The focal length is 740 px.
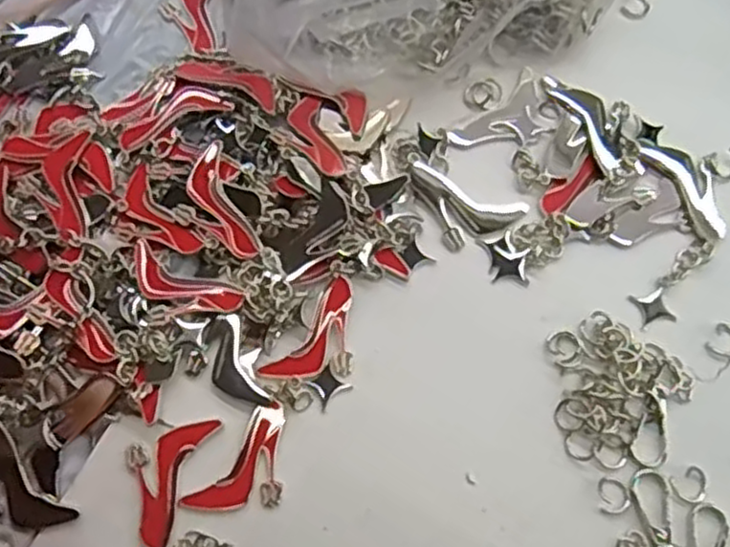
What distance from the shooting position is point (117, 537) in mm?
252

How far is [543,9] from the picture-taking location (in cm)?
30.5

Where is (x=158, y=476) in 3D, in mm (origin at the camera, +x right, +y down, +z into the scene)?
(-72, 71, 258)

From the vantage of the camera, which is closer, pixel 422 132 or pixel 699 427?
pixel 699 427

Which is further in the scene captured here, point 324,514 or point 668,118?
point 668,118

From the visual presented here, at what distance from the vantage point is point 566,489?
0.851 ft

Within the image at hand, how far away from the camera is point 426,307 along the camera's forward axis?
280mm

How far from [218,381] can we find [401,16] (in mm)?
164

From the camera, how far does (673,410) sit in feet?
0.879

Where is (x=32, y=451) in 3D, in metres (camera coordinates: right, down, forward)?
(-0.117, 0.063, 0.259)

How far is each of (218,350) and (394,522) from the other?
88 mm

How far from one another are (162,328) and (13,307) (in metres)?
0.055

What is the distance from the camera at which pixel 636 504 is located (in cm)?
25.7

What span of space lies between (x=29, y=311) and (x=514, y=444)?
0.183m

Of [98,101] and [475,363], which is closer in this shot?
[475,363]

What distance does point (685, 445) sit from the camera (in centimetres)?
26.4

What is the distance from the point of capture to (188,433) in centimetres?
26.1

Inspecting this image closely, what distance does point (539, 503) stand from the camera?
0.846 ft

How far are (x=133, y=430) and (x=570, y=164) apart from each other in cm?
19.5

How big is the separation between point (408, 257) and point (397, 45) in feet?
0.297

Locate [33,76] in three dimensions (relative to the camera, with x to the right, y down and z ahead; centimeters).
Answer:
(-13.9, -8.3, 30.9)
